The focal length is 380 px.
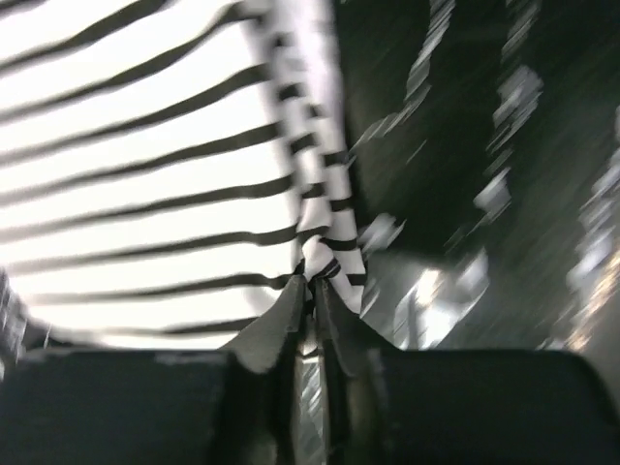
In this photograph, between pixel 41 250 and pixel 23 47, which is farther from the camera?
pixel 41 250

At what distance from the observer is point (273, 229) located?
0.548 ft

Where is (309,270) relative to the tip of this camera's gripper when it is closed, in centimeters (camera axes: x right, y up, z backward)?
(0.0, 0.5, -1.1)

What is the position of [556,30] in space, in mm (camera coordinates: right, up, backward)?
(74, 63, -115)

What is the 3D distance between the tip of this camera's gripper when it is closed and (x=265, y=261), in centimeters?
3.3

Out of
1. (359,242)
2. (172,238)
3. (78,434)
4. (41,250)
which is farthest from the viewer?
(41,250)

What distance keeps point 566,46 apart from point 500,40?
0.02m

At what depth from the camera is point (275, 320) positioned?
10.1cm

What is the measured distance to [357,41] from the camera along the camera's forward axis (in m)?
0.14

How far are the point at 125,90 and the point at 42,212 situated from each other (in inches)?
3.55

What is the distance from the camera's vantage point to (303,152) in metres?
0.15

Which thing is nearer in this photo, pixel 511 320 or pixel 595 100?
pixel 595 100

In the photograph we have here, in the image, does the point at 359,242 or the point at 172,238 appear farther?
the point at 172,238

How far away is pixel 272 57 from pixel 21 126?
0.14 m

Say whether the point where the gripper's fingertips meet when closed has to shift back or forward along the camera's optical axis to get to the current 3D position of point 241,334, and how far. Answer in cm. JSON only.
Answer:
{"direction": "back", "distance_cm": 5.7}

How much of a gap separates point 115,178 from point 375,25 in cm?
13.8

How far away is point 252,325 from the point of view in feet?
0.32

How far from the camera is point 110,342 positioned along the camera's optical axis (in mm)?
221

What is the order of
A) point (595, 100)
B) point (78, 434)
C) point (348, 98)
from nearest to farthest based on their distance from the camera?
point (78, 434), point (595, 100), point (348, 98)

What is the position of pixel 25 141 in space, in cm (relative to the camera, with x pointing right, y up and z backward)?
(-14.8, 4.9, -19.3)

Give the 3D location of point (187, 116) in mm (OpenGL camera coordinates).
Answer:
(-55, 52, -164)

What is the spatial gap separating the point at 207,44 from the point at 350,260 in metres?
0.11

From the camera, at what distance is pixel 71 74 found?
0.17 m

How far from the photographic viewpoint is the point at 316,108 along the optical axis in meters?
0.15

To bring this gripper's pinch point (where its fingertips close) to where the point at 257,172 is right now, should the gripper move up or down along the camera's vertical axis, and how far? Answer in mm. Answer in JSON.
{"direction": "up", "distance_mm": 46}

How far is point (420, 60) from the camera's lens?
0.429ft

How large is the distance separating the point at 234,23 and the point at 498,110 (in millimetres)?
102
